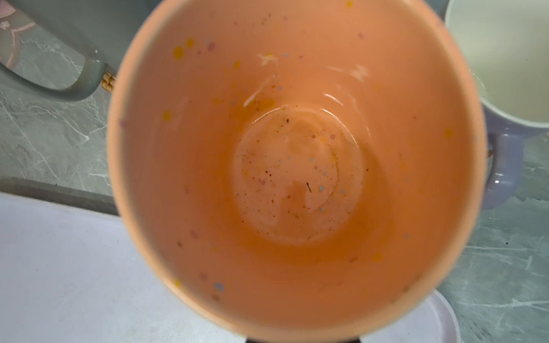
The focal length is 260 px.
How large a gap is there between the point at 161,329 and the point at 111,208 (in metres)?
0.094

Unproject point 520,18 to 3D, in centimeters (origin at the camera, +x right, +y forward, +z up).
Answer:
(15.0, 13.9, 8.7)

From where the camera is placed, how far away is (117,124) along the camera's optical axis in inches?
2.47

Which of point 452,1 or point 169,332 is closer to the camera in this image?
point 452,1

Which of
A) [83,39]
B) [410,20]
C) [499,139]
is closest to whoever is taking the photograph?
[410,20]

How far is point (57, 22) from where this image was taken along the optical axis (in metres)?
0.161

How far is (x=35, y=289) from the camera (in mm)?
217

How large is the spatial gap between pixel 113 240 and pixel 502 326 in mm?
297

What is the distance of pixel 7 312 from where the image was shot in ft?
0.711

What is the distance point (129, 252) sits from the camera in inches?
8.39

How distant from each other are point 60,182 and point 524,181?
375 mm

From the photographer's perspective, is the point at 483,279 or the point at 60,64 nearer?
the point at 483,279

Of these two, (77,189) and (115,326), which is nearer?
(115,326)

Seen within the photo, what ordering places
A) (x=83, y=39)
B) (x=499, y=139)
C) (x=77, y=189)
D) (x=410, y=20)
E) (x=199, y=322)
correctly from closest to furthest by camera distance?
1. (x=410, y=20)
2. (x=499, y=139)
3. (x=83, y=39)
4. (x=199, y=322)
5. (x=77, y=189)

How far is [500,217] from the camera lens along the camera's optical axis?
0.618 feet

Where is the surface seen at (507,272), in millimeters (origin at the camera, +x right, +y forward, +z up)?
(178, 183, -72)

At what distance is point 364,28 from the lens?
67 millimetres

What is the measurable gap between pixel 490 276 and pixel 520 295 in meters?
0.025

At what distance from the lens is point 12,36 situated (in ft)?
0.835

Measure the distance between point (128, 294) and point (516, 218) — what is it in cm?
30.2

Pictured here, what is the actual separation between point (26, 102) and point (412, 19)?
307mm

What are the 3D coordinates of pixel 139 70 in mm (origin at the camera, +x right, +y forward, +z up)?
(-31, 63, 22)

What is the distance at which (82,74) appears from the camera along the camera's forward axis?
19.6 centimetres
